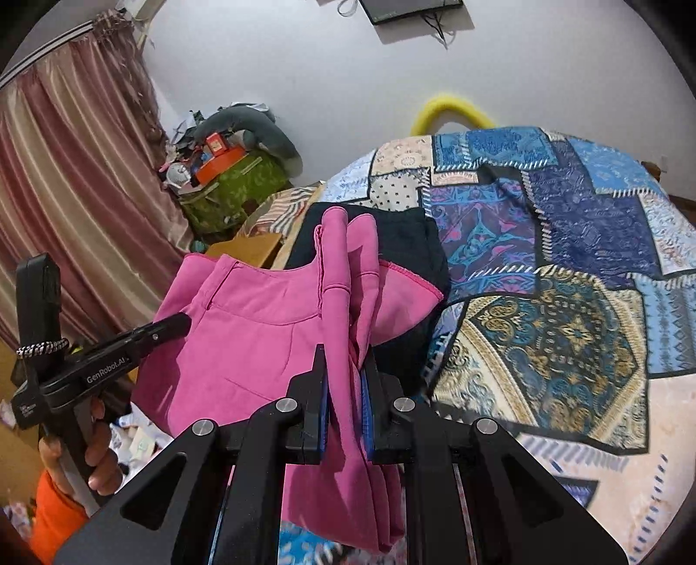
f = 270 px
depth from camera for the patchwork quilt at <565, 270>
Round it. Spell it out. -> eight inches
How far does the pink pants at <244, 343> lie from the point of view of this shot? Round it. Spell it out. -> seven inches
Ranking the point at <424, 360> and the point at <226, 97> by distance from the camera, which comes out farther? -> the point at <226, 97>
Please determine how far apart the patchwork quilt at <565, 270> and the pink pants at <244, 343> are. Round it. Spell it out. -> twelve inches
